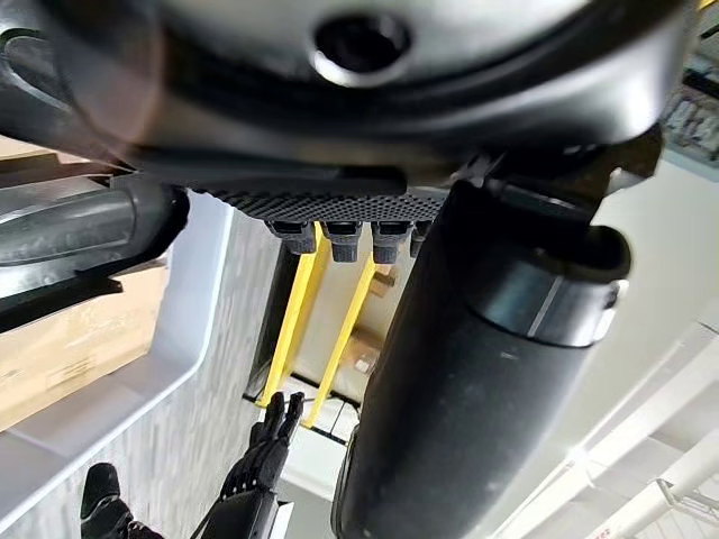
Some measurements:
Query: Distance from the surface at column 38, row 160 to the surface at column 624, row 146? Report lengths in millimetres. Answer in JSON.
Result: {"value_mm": 475}
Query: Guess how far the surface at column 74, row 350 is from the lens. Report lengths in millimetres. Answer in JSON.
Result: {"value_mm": 459}
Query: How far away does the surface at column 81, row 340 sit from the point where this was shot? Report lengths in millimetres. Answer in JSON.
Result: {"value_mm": 460}
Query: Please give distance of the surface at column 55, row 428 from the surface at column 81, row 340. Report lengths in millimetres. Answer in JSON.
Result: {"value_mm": 124}
